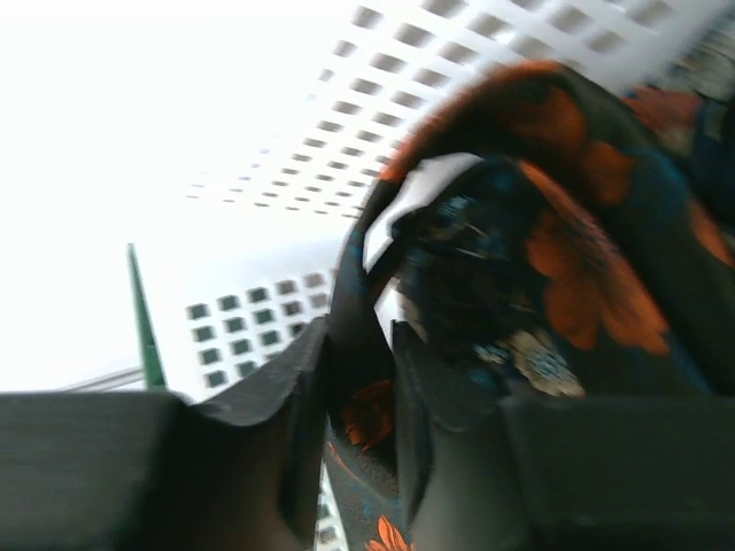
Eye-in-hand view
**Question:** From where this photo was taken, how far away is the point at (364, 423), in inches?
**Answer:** 4.5 in.

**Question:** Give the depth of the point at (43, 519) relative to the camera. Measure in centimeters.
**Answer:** 2.9 cm.

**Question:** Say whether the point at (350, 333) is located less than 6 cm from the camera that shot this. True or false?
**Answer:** False.

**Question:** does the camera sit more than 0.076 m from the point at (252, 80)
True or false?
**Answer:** True.

